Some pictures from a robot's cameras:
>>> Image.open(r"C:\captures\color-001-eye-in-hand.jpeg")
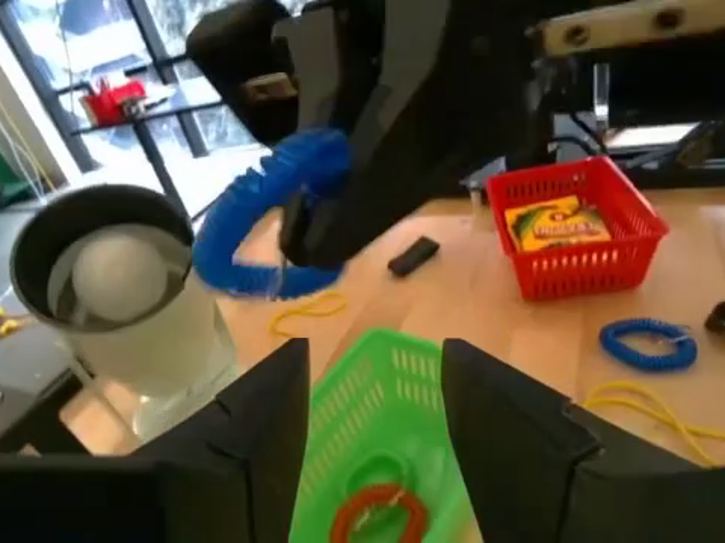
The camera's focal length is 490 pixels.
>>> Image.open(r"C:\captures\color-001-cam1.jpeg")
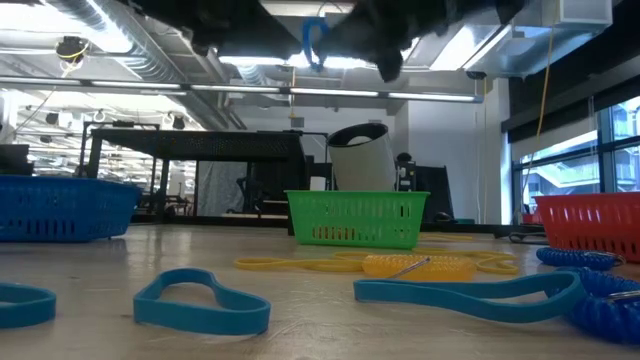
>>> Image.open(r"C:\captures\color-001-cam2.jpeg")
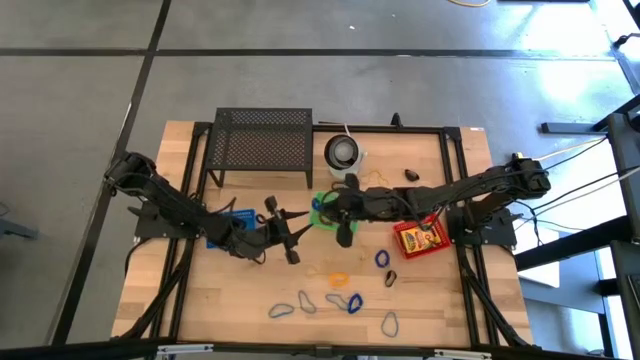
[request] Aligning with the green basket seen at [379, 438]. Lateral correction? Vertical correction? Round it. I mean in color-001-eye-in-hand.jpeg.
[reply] 1in right, 6in down.
